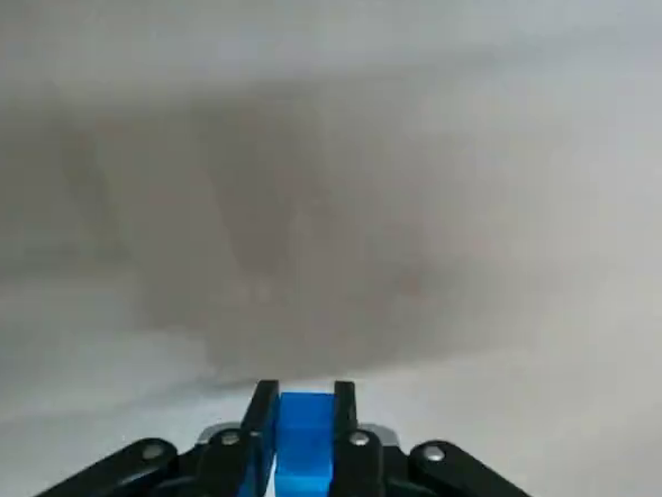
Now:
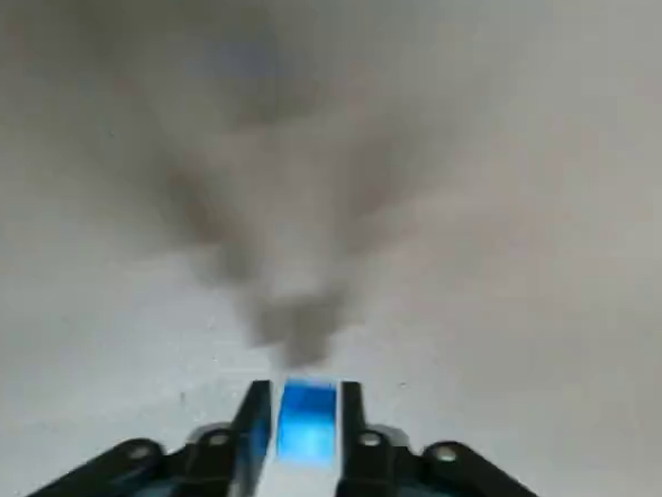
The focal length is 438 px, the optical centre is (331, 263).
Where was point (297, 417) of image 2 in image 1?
moved
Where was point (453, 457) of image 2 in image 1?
on the gripper
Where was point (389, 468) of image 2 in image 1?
on the gripper
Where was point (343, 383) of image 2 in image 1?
on the gripper
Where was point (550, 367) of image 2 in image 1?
out of view
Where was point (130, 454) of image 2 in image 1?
on the gripper
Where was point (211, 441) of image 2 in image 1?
on the gripper
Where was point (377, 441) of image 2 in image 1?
on the gripper
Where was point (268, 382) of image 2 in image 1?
on the gripper
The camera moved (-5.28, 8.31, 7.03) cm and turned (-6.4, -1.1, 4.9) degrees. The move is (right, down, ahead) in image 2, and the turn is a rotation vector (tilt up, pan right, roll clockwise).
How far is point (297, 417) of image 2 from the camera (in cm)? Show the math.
Match in image 1: it moved, so can't triangulate
Depth ≈ 13.4 cm
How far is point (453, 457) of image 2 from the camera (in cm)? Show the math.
Match in image 1: it moves with the camera, so can't triangulate
Depth ≈ 10.0 cm
